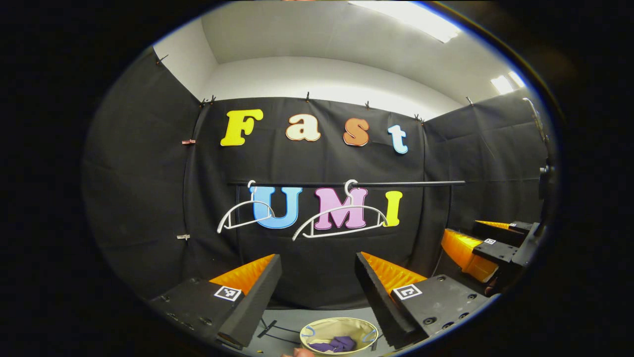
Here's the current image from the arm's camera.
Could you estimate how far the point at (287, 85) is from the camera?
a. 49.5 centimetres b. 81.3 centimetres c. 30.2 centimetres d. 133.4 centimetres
d
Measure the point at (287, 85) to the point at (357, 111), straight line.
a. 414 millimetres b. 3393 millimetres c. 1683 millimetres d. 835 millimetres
d
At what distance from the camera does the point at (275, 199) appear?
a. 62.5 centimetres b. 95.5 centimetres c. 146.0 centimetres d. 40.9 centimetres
b
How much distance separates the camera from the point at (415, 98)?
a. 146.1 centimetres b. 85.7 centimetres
a
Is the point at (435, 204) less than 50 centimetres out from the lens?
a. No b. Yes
a
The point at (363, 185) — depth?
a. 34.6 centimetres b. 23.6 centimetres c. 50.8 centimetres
c
